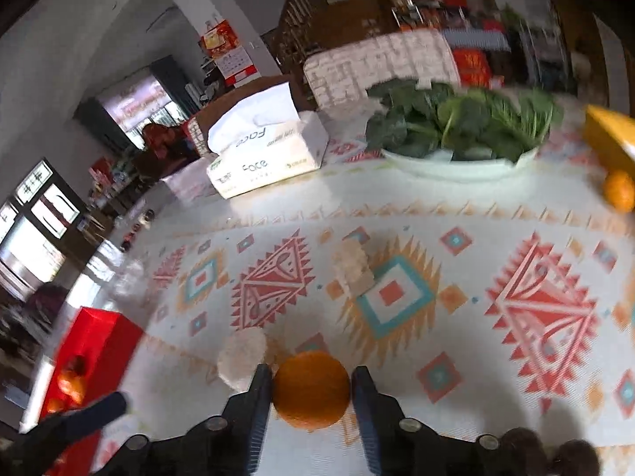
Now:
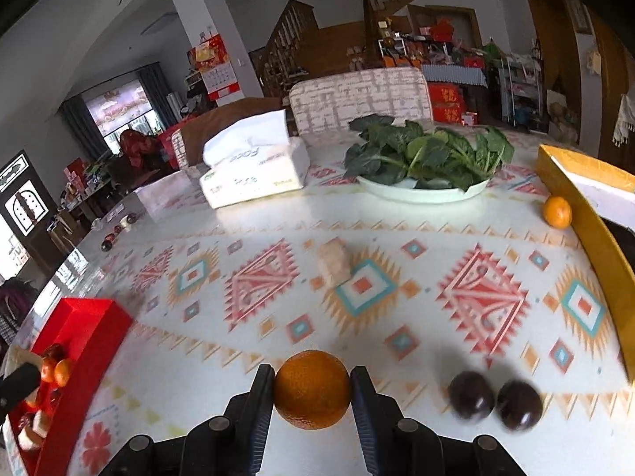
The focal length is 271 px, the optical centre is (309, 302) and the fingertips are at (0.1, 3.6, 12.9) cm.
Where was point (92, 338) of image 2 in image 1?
[103, 352]
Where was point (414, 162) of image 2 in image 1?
[447, 128]
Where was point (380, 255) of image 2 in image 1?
[414, 249]
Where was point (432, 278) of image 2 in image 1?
[480, 282]
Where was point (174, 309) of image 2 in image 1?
[181, 320]
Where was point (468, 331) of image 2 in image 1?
[524, 361]
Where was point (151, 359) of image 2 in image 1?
[160, 377]
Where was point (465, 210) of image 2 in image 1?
[514, 187]
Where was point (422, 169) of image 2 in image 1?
[457, 136]
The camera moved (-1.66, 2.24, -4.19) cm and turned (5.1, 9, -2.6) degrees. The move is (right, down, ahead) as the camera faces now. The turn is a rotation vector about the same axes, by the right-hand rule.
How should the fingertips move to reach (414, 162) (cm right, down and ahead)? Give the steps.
Match in image 1: (447, 128)
Lens distortion: too large to triangulate
Depth by eye: about 22.4 cm
Right of the camera: about 10.1 cm
Down from the camera: about -13.6 cm
Offset = (right, down, depth) - fingertips = (10.1, -13.6, 22.4) - (0.1, 3.6, 12.9) = (10.0, -17.2, 9.5) cm
Would closing now pinch that exact spot? no
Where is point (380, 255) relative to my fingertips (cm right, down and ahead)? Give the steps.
Match in image 1: (414, 249)
Lens distortion: small
Corrected for the turn = (414, 249) rotated by (-5.1, -9, 2.6) degrees = (368, 279)
Disparity in y = 279 - 255 = 24 px
Pixels from centre = 279 - 302 = -23 px
Depth = (focal length * move down - pixels from centre * move ahead) / disparity = (271 * 2.24 - (-23) * (-4.19)) / 24 = (607.04 - 96.37) / 24 = 510.67 / 24 = 21.3 cm
Right of the camera: about 5.8 cm
Down from the camera: about -3.8 cm
Offset = (right, down, depth) - fingertips = (5.8, -3.8, 21.3) - (0.1, 3.6, 12.9) = (5.7, -7.4, 8.4) cm
Would closing now pinch that exact spot? no
